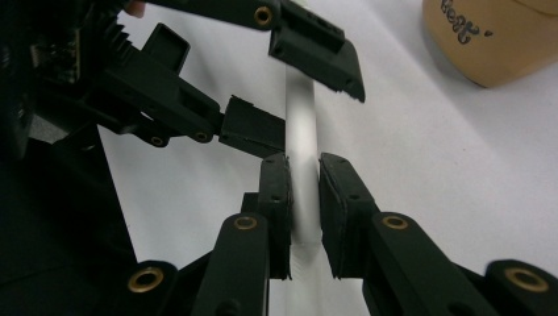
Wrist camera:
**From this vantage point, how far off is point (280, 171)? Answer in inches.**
I'd estimate 3 in.

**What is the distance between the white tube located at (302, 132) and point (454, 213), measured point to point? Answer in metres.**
About 0.11 m.

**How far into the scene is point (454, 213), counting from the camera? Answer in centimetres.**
Point (454, 213) sits about 15 cm away.

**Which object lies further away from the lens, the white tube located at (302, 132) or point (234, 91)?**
Point (234, 91), it's more distant.

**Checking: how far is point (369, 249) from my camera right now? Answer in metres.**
The camera is 0.07 m from point (369, 249).

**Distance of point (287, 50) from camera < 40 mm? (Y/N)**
N

